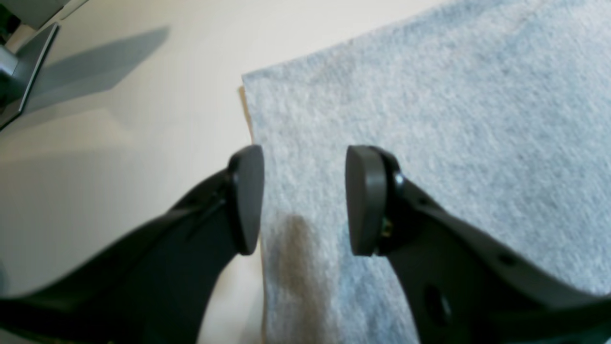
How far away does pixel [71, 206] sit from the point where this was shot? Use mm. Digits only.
279

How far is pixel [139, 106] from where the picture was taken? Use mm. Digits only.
298

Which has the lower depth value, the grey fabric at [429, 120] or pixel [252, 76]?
grey fabric at [429, 120]

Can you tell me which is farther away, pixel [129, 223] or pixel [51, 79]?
pixel [51, 79]

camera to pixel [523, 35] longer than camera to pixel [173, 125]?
nope

